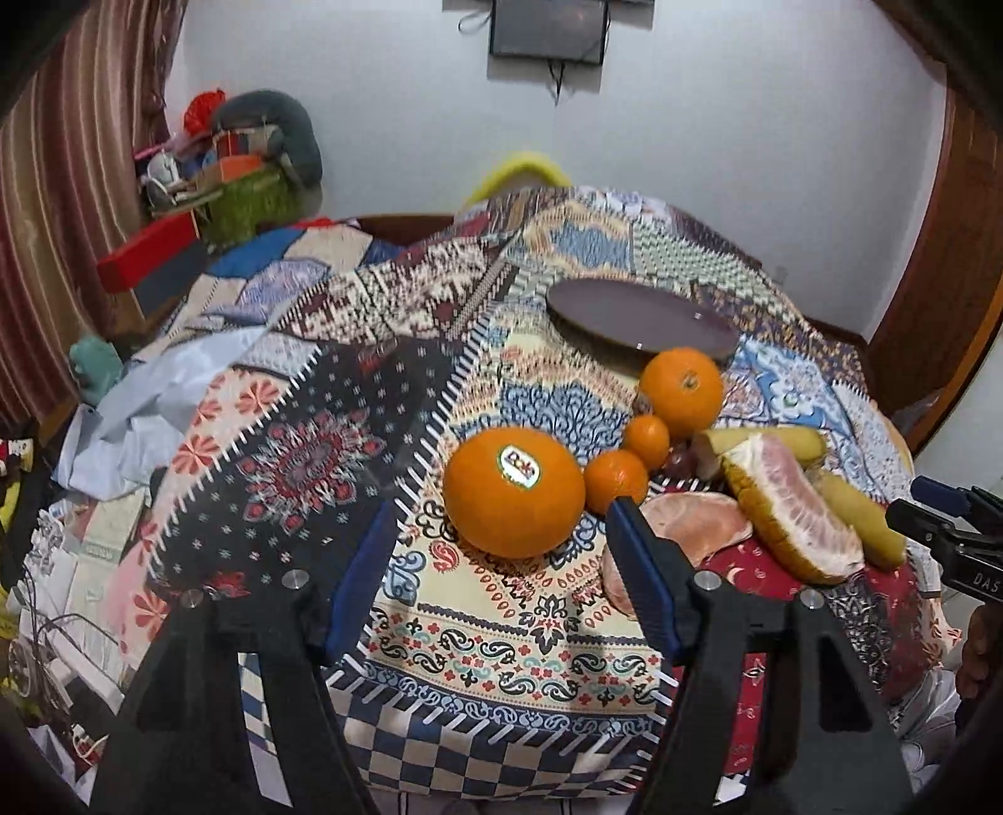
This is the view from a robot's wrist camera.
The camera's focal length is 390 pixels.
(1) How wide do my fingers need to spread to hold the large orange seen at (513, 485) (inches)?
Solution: 2.4 in.
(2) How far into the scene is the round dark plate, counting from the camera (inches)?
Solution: 14.1 in.
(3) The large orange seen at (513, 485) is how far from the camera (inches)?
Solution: 5.9 in.
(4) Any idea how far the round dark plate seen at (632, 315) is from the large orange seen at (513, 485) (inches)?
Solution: 10.6 in.
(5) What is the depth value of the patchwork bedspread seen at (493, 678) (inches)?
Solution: 5.0 in.
